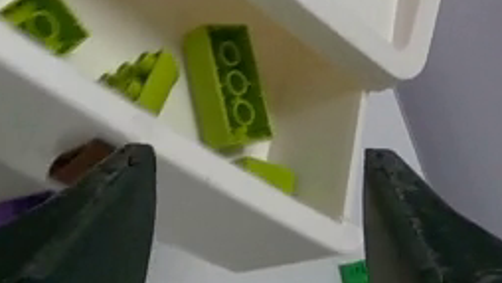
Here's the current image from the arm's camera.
width of the yellow-green lego @ 226,84?
(A) 8 centimeters (B) 4 centimeters
-> (B) 4 centimeters
Between the green brick @ 42,14 and the yellow-green lego @ 226,84, which is nearer the lens?
(A) the yellow-green lego (B) the green brick
-> (B) the green brick
Find the real distance, not the image one, between the green brick @ 42,14 and the yellow-green lego @ 226,84.
(A) 10 centimeters (B) 20 centimeters
-> (A) 10 centimeters
Sanity check: how long is the yellow-green lego @ 226,84 really?
(A) 2 centimeters (B) 6 centimeters (C) 4 centimeters
-> (B) 6 centimeters
